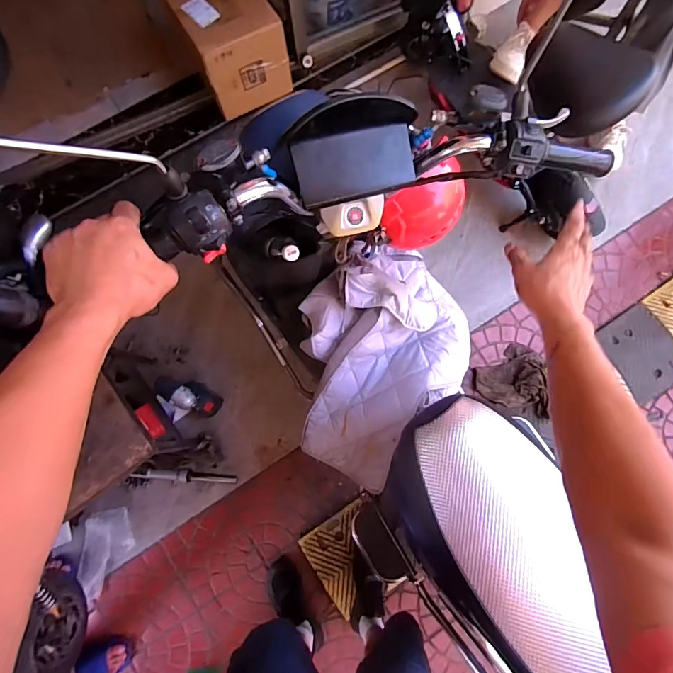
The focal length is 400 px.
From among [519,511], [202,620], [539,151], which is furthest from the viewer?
[202,620]

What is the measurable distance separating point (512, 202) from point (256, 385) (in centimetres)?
116.8

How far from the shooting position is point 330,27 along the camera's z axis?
1597mm

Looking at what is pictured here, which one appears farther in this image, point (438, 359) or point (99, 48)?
point (99, 48)

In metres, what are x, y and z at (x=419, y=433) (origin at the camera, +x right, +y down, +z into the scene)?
(0.159, 0.187, 0.755)

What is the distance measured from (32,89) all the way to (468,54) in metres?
1.630

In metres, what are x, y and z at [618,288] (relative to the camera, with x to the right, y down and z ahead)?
(1.027, -0.171, 1.428)

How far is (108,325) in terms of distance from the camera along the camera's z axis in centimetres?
35.9

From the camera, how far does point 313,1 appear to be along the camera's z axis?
57.53 inches

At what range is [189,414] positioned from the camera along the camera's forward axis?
53.62 inches

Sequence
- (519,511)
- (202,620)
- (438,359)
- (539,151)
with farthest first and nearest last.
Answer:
(202,620), (438,359), (519,511), (539,151)

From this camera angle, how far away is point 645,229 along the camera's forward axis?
58.22 inches

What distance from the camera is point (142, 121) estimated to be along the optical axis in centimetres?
151.5

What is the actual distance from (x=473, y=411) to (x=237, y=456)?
2.807 ft

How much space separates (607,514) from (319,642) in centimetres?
124.0

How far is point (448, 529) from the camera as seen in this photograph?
2.319 ft

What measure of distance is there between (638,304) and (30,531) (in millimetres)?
1736

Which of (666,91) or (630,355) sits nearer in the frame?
(630,355)

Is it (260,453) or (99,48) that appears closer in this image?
(260,453)

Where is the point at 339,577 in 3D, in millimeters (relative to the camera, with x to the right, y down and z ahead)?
(12, 776, 1264)

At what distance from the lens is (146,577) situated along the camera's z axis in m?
1.266

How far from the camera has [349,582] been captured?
125.6cm

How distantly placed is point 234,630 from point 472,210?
1687 mm
